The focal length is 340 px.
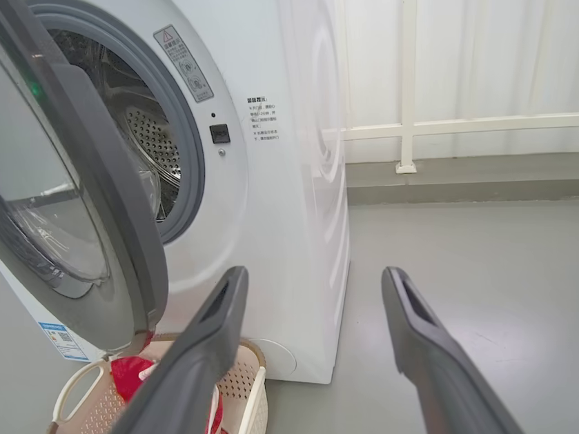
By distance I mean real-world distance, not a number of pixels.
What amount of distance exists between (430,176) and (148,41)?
102.9 cm

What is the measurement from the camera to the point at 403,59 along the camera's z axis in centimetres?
102.7

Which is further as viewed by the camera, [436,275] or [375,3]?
[375,3]

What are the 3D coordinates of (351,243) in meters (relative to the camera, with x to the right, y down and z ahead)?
(0.185, 0.076, 1.000)

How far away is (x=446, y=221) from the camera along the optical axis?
1028 mm

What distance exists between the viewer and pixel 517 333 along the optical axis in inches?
24.46

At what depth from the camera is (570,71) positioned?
1.020 metres

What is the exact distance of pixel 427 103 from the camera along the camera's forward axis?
1.163 metres

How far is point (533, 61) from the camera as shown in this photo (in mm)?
1033

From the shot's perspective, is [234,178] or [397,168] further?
[397,168]

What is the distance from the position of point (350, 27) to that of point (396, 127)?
351 millimetres

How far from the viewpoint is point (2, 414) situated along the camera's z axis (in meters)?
0.656

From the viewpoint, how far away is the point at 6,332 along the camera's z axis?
2.914 ft

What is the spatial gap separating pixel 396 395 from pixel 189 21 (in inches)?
23.68

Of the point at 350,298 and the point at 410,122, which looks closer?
the point at 350,298

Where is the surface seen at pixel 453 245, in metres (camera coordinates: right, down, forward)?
(0.452, 0.079, 0.915)

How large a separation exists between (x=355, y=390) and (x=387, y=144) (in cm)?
90.5
